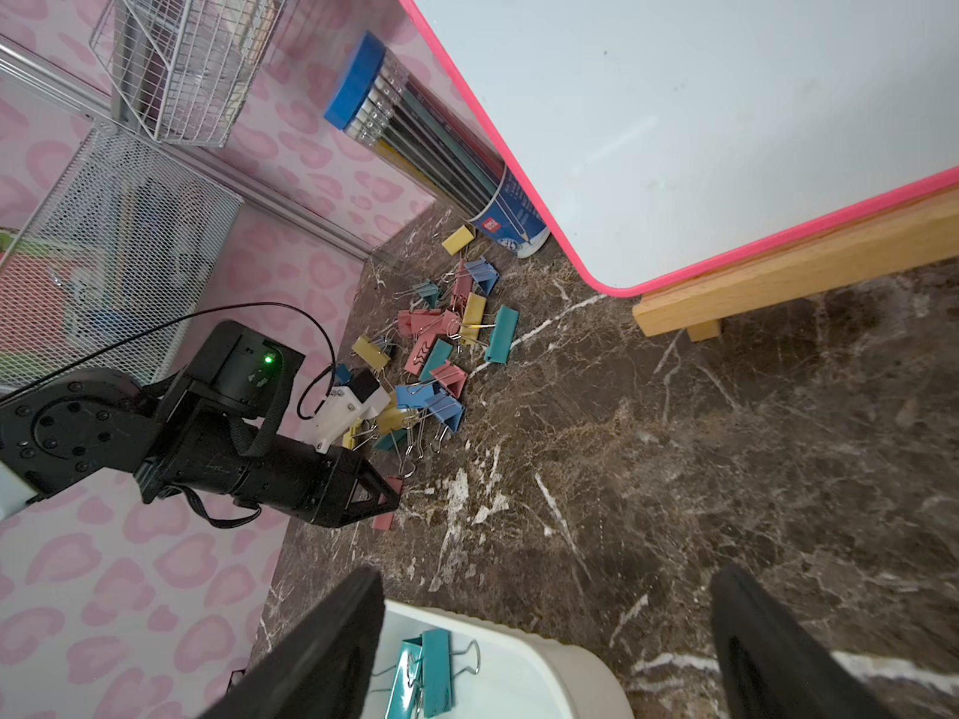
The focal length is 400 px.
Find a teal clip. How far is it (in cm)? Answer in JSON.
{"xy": [506, 316], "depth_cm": 39.7}
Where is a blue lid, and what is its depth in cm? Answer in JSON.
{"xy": [366, 61], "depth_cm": 27.9}
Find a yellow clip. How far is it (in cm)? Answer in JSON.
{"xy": [366, 350], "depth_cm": 56.7}
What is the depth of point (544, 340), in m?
0.363
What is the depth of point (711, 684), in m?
0.194
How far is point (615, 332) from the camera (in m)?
0.307
